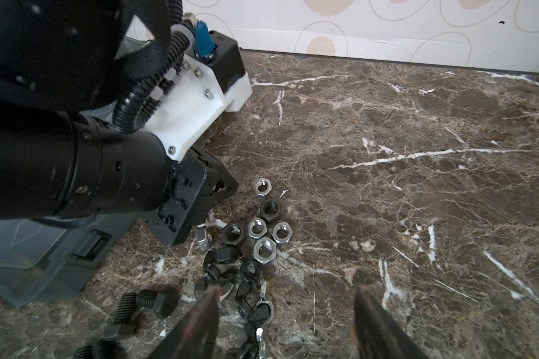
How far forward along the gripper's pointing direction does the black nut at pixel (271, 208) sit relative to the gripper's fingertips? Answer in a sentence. The approach-axis offset between the TCP and the black nut at pixel (271, 208) is 14.4 cm.
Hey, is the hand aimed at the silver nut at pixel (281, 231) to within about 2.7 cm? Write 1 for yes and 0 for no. 0
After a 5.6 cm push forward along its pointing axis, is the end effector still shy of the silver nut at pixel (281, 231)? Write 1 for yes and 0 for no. 1
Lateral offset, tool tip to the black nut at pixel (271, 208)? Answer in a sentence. The arm's lateral step to align the jaws with the black nut at pixel (271, 208) is 1.9 cm left.
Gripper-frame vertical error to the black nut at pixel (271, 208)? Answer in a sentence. For the arm to point straight at the black nut at pixel (271, 208), its up/down shift in the end effector's frame is 4.6 cm down.
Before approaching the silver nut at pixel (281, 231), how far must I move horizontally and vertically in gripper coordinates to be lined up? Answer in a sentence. In the gripper's own frame, pointing the fingers straight at the silver nut at pixel (281, 231) calls for a shift of 0.6 cm left and 6.1 cm down.
